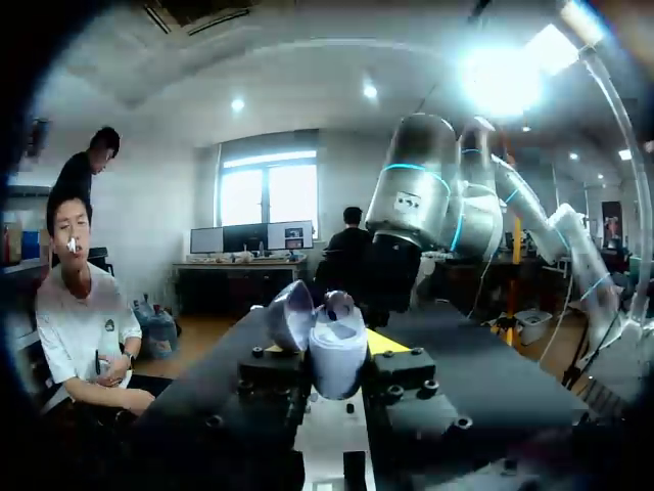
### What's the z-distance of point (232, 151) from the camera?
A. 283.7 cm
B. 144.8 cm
A. 283.7 cm

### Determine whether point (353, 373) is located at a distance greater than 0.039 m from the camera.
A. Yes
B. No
A. Yes

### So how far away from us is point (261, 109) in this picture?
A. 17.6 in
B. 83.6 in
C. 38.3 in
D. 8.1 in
B. 83.6 in

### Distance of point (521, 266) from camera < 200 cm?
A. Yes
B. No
A. Yes

